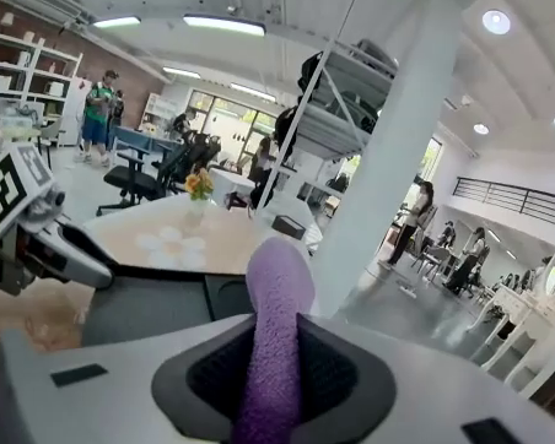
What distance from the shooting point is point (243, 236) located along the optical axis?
64.3cm

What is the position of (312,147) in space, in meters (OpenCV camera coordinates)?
(0.431, -0.920, 2.193)

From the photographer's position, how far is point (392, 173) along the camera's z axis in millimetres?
828

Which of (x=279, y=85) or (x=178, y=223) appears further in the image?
(x=279, y=85)

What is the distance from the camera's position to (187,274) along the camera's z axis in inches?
9.94

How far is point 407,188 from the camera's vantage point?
824 mm

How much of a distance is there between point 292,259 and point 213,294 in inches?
7.02

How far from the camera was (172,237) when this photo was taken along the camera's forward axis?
0.451 m

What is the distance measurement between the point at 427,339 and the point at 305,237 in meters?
1.707

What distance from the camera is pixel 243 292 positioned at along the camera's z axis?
26.8 cm

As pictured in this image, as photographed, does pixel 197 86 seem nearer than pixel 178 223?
No

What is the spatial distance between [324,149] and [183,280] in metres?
2.067

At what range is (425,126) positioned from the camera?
728mm

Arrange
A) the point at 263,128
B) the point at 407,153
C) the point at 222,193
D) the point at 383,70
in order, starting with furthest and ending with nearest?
the point at 263,128, the point at 222,193, the point at 383,70, the point at 407,153

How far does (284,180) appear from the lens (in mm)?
4498

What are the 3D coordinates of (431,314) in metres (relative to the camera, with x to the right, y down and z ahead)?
(2.038, 1.224, 1.882)

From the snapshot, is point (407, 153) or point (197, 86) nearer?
point (407, 153)

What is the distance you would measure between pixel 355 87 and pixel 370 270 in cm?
236.1

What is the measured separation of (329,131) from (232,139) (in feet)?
12.397

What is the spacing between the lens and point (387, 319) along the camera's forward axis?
5.074 feet

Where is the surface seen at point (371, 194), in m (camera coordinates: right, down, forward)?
(0.476, -0.141, 0.880)

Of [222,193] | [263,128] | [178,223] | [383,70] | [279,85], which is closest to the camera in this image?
[178,223]

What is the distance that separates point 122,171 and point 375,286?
3109 millimetres
